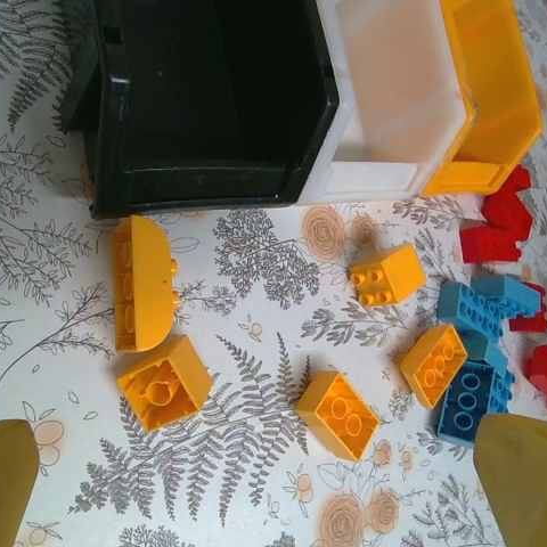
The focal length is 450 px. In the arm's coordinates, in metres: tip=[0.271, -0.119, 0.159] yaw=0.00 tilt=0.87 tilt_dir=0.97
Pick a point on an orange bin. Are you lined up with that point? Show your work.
Orange bin: pixel (508, 125)
Spot straight below the gripper: (86, 405)
Error right in the image ≈ 0.321 m
Error up in the image ≈ 0.220 m
Image right, in the arm's axes = (cos(yaw), sin(yaw)) = (cos(0.00), sin(0.00)) = (1.000, 0.000)
Image up, in the arm's axes = (-sin(yaw), cos(yaw)) = (0.000, 1.000)
Move = error right · image right + error up · image up = 0.321 · (1.000, 0.000) + 0.220 · (0.000, 1.000) = (0.321, 0.220) m
New position = tip + move = (0.271, -0.119) + (0.321, 0.220) = (0.592, 0.101) m
Length of the move = √(0.321² + 0.220²) = 0.389 m
Lined up (within 0.02 m)? 0.389 ≥ 0.02, so no
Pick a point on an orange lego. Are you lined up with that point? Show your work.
Orange lego: pixel (341, 421)
Spot straight below the gripper: (86, 405)
Error right in the image ≈ 0.149 m
Error up in the image ≈ -0.015 m
Image right, in the arm's axes = (cos(yaw), sin(yaw)) = (cos(0.00), sin(0.00)) = (1.000, 0.000)
Image up, in the arm's axes = (-sin(yaw), cos(yaw)) = (0.000, 1.000)
Move = error right · image right + error up · image up = 0.149 · (1.000, 0.000) + (-0.015) · (0.000, 1.000) = (0.149, -0.015) m
New position = tip + move = (0.271, -0.119) + (0.149, -0.015) = (0.420, -0.134) m
Length of the move = √(0.149² + (-0.015)²) = 0.150 m
Lined up (within 0.02 m)? 0.150 ≥ 0.02, so no
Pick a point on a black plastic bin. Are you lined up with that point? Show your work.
Black plastic bin: pixel (202, 101)
Spot straight below the gripper: (86, 405)
Error right in the image ≈ 0.054 m
Error up in the image ≈ 0.177 m
Image right, in the arm's axes = (cos(yaw), sin(yaw)) = (cos(0.00), sin(0.00)) = (1.000, 0.000)
Image up, in the arm's axes = (-sin(yaw), cos(yaw)) = (0.000, 1.000)
Move = error right · image right + error up · image up = 0.054 · (1.000, 0.000) + 0.177 · (0.000, 1.000) = (0.054, 0.177) m
New position = tip + move = (0.271, -0.119) + (0.054, 0.177) = (0.325, 0.058) m
Length of the move = √(0.054² + 0.177²) = 0.185 m
Lined up (within 0.02 m)? 0.185 ≥ 0.02, so no
